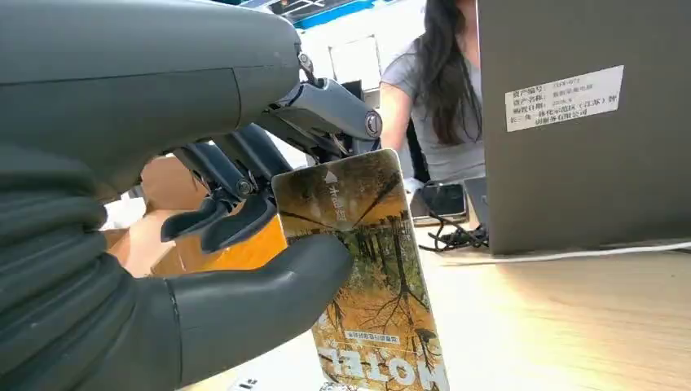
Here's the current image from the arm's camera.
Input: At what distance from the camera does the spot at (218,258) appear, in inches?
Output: 10.2
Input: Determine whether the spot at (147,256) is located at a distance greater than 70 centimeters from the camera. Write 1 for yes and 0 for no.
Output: 0
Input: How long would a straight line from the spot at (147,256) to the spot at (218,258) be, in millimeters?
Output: 107
